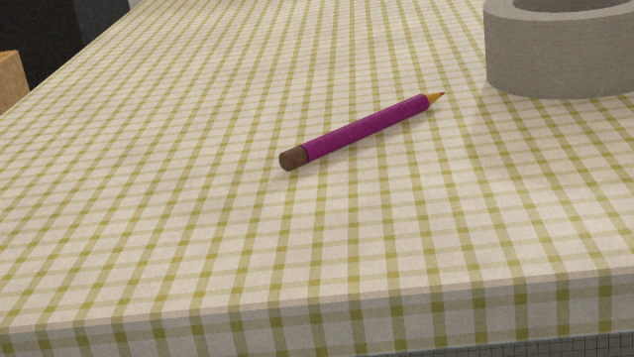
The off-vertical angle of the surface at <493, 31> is 0°.
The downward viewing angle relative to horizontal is 23°.
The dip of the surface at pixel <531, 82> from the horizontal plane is 90°.
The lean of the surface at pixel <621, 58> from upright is 0°.
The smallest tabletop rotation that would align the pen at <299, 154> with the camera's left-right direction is 40°.
